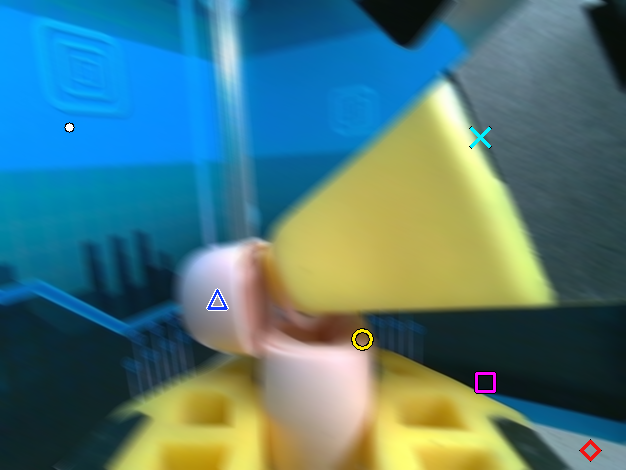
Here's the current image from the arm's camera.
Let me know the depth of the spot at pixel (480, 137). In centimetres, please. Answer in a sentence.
The depth at the spot at pixel (480, 137) is 5.1 cm.
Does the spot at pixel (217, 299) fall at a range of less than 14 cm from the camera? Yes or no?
Yes
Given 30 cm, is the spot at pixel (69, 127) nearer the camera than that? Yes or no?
No
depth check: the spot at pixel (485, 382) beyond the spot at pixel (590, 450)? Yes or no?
Yes
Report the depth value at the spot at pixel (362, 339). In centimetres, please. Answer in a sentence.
The distance from the camera to the spot at pixel (362, 339) comes out to 6.7 cm.
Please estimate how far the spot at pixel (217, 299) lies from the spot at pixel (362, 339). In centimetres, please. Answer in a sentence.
Taking depth into account, the spot at pixel (217, 299) and the spot at pixel (362, 339) are 2.6 cm apart.
